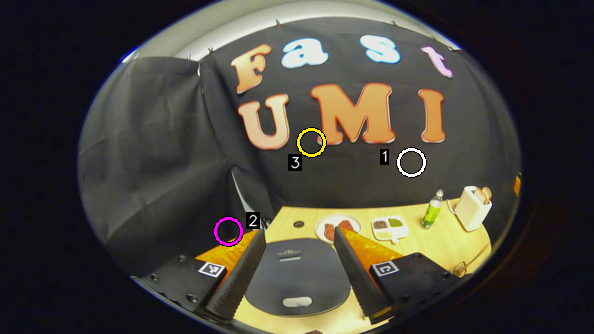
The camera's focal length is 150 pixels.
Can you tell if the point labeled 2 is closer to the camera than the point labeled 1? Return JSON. {"value": false}
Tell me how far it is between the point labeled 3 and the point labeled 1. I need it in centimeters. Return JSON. {"value_cm": 51.9}
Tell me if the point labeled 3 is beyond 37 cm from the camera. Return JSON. {"value": true}
